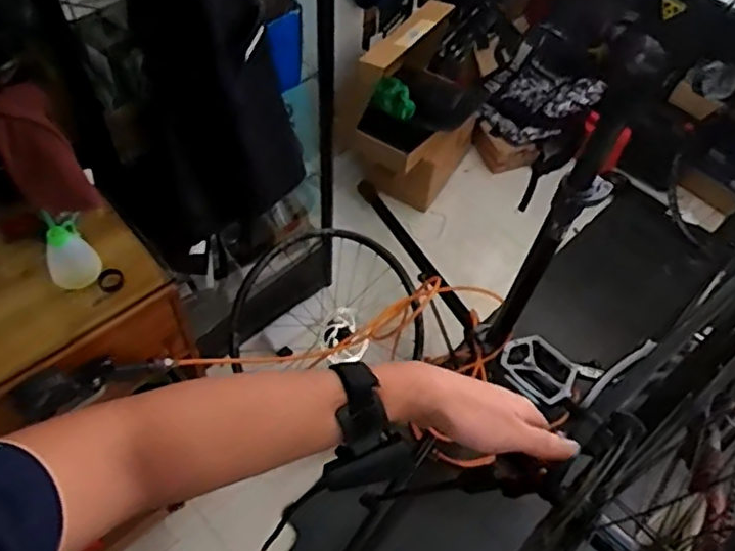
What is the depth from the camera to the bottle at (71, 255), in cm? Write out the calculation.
Opposite edges: (71, 219), (71, 290)
Actual span across the line of sight ≈ 10.4 cm
Apparent span = 290 - 219 = 71 px
Focal length ≈ 630 px
Distance = focal length × actual span / apparent span = 630 × 10.4 / 71 = 92.3 cm
